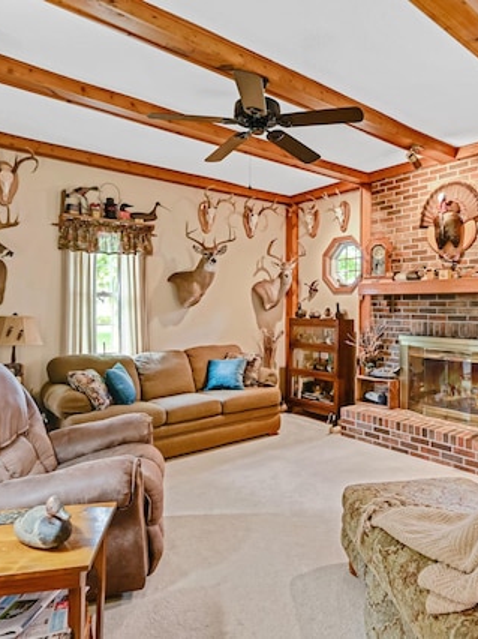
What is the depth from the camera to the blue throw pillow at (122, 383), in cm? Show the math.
Edge pixels: (115, 363), (129, 404)
True span across the view: about 37.9 cm
Span in pixels = sqrt((129 - 115)^2 + (404 - 363)^2) = 43 px
Focal length: about 440 px
Distance from the camera = focal length * true span / span in pixels = 440 * 37.9 / 43 = 387.8 cm
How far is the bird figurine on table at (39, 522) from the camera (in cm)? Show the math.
Edge pixels: (19, 541), (69, 513)
True span across the view: about 18.3 cm
Span in pixels = sqrt((69 - 19)^2 + (541 - 513)^2) = 57 px
Distance from the camera = focal length * true span / span in pixels = 440 * 18.3 / 57 = 141.3 cm
